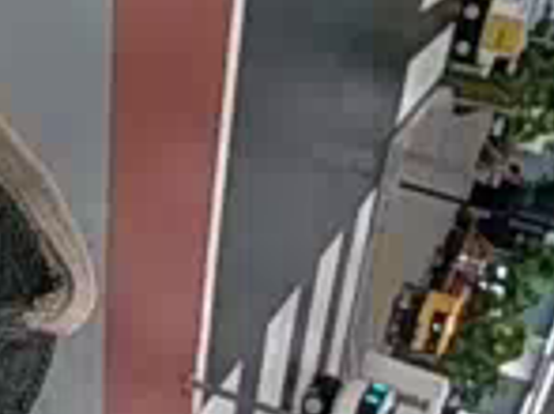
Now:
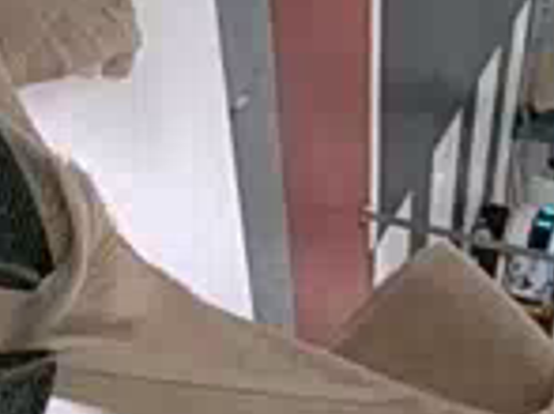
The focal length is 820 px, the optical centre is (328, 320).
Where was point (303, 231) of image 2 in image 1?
[121, 394]
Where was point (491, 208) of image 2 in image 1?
[324, 378]
